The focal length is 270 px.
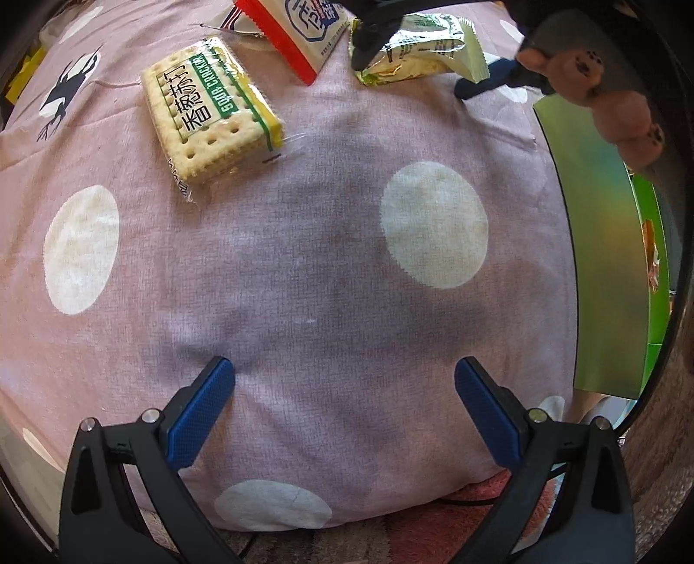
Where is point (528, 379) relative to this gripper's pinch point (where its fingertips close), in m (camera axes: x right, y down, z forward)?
(0.118, 0.028, 0.006)

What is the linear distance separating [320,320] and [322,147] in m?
0.082

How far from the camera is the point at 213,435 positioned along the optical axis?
0.096 m

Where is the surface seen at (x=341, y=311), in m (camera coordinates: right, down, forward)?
(-0.003, 0.012, 0.114)

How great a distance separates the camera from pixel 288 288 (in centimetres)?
11.0

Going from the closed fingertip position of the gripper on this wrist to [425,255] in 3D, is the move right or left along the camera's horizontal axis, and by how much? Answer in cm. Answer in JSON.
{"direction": "right", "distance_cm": 3.8}

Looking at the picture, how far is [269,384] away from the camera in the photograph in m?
0.104

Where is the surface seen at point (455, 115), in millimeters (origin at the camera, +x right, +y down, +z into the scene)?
(71, -111, 139)

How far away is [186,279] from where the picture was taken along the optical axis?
0.100 metres

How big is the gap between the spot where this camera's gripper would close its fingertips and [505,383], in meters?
0.099

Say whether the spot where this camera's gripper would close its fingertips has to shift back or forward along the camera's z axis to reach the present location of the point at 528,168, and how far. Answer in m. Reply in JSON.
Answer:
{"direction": "forward", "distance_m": 0.021}

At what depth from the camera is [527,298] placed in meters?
0.140

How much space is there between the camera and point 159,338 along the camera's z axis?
0.094 meters

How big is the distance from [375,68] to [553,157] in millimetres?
174

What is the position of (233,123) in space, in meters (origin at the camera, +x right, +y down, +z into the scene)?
(-0.051, -0.071, 0.095)

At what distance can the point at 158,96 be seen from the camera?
8.4cm

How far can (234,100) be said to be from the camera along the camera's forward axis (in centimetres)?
9.4

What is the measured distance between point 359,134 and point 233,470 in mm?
180

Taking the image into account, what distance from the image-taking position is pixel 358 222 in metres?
0.119

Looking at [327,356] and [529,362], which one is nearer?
[327,356]

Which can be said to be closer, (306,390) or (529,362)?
(306,390)

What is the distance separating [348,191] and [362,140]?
1.27 inches

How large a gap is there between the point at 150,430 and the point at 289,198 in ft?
0.348
